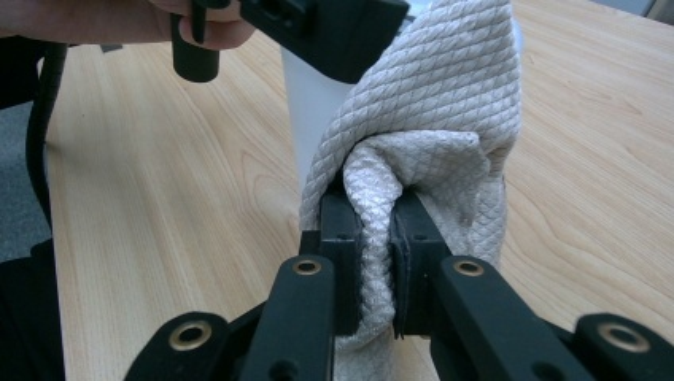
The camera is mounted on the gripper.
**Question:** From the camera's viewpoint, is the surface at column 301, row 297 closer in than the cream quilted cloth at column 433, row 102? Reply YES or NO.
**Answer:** YES.

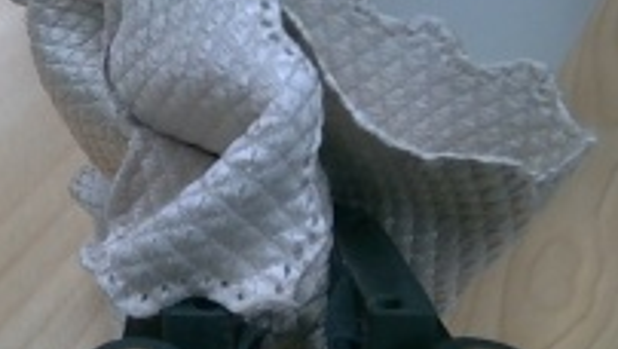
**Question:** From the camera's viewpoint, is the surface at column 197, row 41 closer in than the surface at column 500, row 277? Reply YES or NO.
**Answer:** YES.

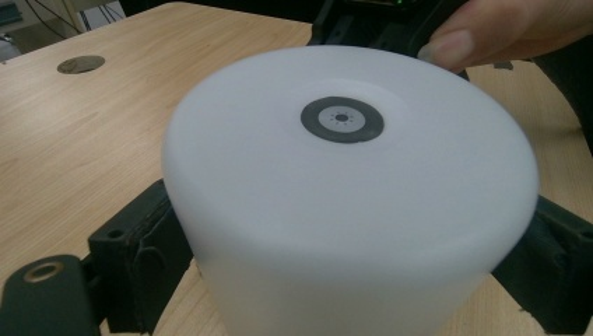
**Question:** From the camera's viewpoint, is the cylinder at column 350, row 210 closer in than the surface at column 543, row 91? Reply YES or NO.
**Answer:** YES.

